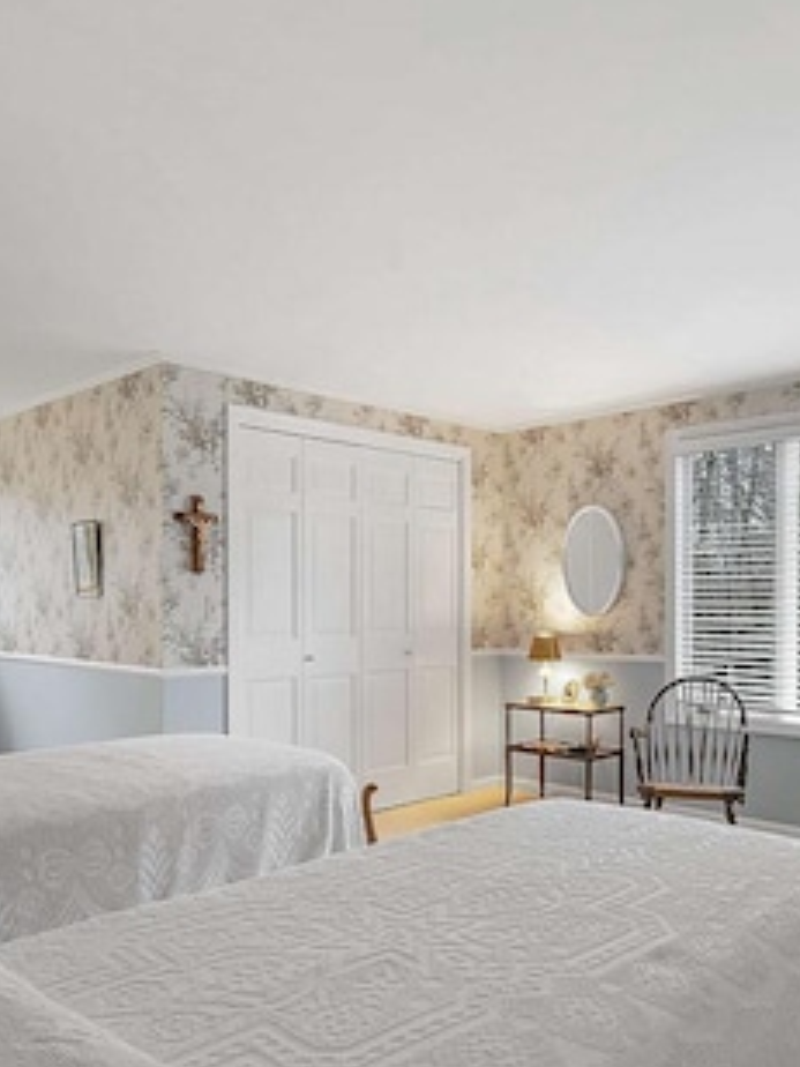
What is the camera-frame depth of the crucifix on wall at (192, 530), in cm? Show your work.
Edges: (187, 496), (207, 568)
Actual span across the line of sight ≈ 37.0 cm
Span in the image = √((207 - 187)² + (568 - 496)²) = 75 px
Focal length ≈ 960 px
Distance from the camera = focal length × actual span / span in the image = 960 × 37.0 / 75 = 473.6 cm
